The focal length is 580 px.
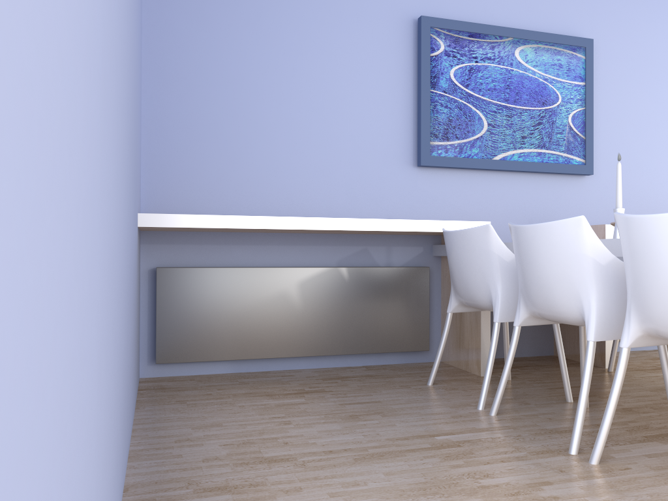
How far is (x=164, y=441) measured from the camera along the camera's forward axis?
2015 mm

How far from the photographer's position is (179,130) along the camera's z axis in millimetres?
3124

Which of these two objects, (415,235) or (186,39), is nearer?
(186,39)

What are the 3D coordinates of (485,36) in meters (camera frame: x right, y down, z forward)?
(0.94, -1.33, 3.60)

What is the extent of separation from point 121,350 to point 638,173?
12.4ft

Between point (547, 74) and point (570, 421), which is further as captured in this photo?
point (547, 74)

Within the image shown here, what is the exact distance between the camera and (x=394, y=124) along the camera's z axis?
3492 millimetres

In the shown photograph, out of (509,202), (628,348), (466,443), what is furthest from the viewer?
(509,202)

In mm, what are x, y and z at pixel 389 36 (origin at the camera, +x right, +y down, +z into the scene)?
(332, -1291, 3486)

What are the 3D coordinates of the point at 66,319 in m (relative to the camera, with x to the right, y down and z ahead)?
(-0.27, 0.07, 0.57)

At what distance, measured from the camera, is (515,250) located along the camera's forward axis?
2.30 meters

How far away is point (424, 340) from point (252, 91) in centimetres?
176

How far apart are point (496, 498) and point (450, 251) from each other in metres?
1.38

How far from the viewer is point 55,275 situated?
1.68ft

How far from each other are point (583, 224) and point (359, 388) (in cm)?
137

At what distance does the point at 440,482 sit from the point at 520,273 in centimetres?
96

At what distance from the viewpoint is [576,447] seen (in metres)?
1.90

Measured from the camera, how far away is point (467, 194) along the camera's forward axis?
363cm

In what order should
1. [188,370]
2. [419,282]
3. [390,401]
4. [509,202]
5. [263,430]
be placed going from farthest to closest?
1. [509,202]
2. [419,282]
3. [188,370]
4. [390,401]
5. [263,430]

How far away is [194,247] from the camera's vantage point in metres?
3.14

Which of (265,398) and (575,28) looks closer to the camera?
(265,398)

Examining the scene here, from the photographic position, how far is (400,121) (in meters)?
3.50

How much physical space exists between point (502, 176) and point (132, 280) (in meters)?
2.48
